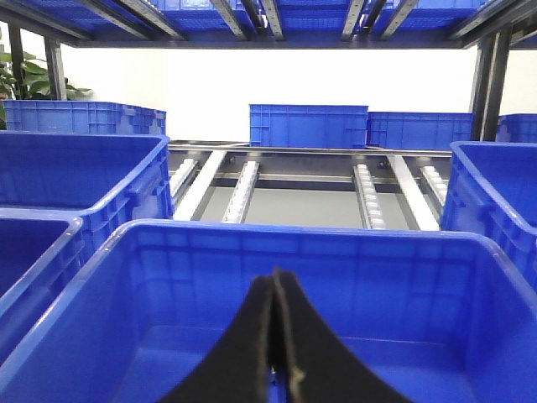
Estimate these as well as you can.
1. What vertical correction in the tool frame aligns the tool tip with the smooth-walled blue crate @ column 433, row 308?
Down 23.2 centimetres
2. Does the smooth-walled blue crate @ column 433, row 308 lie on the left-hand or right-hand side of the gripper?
Right
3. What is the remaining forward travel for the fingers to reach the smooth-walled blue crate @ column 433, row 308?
31.2 centimetres
